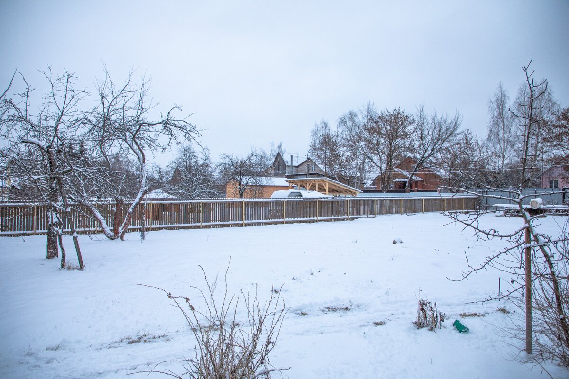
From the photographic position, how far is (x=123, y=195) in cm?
1206

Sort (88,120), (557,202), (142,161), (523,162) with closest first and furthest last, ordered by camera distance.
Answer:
(523,162) → (88,120) → (142,161) → (557,202)

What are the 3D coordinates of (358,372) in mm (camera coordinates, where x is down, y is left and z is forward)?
(1762, -711, 2955)

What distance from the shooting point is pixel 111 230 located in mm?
10891

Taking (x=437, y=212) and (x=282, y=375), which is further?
(x=437, y=212)

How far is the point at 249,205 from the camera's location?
15141 millimetres

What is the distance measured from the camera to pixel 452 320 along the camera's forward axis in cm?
407

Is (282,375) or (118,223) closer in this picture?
(282,375)

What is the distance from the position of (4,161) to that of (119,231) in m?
4.35

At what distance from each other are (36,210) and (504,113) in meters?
36.0

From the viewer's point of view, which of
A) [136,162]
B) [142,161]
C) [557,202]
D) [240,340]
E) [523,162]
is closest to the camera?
[523,162]

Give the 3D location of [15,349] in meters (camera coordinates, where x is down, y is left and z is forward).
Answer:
(1.71, 2.87, 3.27)

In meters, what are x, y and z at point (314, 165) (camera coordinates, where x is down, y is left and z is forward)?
(-3.66, -4.60, 46.88)

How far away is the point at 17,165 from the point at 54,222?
175 cm

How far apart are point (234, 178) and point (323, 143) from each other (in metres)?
14.1

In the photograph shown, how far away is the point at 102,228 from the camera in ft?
31.9

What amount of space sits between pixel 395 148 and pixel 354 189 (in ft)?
38.2

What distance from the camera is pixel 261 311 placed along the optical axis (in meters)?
4.25

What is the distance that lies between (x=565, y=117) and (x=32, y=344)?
82.9 feet

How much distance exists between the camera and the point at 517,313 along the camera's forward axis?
421 centimetres

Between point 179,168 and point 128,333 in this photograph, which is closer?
point 128,333

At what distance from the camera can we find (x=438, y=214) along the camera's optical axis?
72.1 ft

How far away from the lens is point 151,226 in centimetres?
1255
